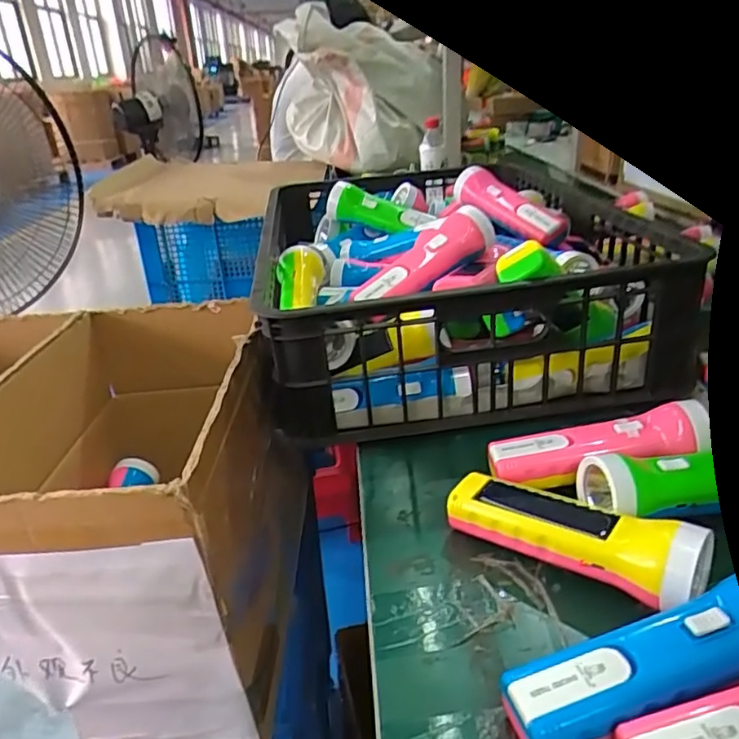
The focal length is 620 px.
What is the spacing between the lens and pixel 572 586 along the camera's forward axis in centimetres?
39.1

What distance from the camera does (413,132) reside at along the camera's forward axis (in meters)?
1.477

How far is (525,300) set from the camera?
1.647 ft

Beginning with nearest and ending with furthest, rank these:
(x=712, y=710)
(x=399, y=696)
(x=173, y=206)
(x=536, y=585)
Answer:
(x=712, y=710), (x=399, y=696), (x=536, y=585), (x=173, y=206)

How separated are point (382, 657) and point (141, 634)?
0.180 meters

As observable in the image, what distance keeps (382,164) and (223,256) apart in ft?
1.506

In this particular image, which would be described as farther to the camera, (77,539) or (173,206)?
(173,206)

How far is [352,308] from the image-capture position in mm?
488

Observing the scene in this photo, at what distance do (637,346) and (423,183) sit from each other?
53.3 centimetres

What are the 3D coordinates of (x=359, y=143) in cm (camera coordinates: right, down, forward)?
(-2.4, -52.9, 145.2)

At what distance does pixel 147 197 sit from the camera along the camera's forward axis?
1.385 metres

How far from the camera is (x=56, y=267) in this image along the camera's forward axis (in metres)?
0.997

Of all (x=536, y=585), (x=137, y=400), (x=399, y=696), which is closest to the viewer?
(x=399, y=696)

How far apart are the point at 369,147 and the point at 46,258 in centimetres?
76.9

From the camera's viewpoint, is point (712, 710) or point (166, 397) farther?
point (166, 397)

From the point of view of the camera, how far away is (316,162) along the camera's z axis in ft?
5.232

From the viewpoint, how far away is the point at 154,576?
1.342 ft

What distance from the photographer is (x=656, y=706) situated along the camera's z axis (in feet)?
0.947

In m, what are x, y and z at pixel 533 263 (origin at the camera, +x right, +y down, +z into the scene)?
(0.132, -0.086, 0.499)

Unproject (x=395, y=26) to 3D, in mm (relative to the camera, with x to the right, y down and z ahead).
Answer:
(84, -1122, 2027)

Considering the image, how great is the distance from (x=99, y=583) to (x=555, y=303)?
399mm

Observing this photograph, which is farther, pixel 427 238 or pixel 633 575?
pixel 427 238

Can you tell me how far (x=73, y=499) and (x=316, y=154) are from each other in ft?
4.355
